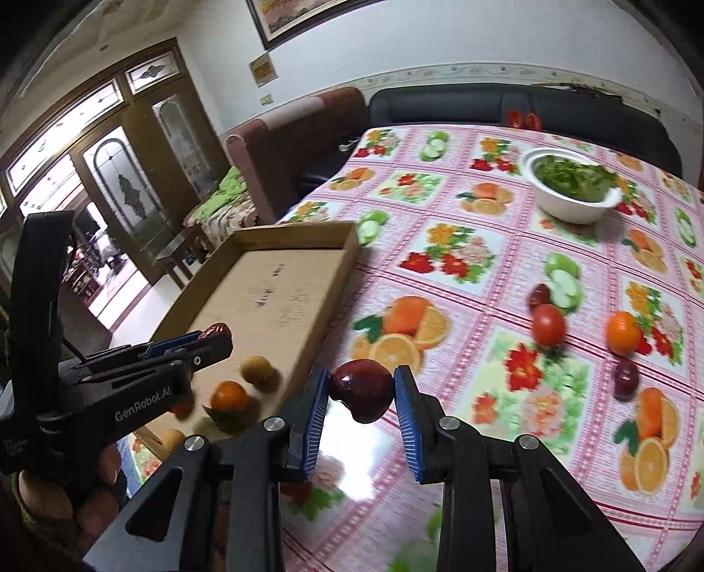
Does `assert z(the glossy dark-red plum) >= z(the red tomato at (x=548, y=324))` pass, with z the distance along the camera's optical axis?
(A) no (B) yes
A

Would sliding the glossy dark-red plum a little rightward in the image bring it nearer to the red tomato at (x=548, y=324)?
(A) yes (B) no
A

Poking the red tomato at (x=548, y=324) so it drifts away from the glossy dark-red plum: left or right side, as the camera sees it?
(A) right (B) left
B

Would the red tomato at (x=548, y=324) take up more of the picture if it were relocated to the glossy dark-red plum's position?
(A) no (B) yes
B

